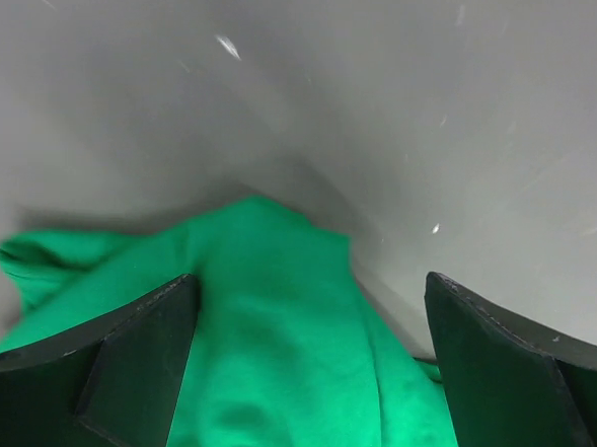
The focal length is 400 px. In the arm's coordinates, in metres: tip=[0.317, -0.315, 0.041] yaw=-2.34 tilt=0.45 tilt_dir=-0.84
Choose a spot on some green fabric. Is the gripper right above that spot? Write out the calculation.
Green fabric: at (301, 385)
Going straight down, the gripper lands at: (310, 282)
Offset right in the picture ≈ -0.004 m
Offset up in the picture ≈ -0.037 m
Picture right, in the arm's axes = (cos(yaw), sin(yaw)) = (cos(-2.34), sin(-2.34)) = (-0.696, -0.718)
Picture up, in the arm's axes = (-sin(yaw), cos(yaw)) = (0.718, -0.696)
Move = offset right × picture right + offset up × picture up = -0.004 × (-0.696, -0.718) + (-0.037) × (0.718, -0.696) = (-0.024, 0.029) m
New position = tip + move = (0.317, -0.315) + (-0.024, 0.029) = (0.293, -0.286) m
Length of the move = √((-0.024)² + 0.029²) = 0.038 m
Lined up (within 0.02 m)? 0.038 ≥ 0.02, so no
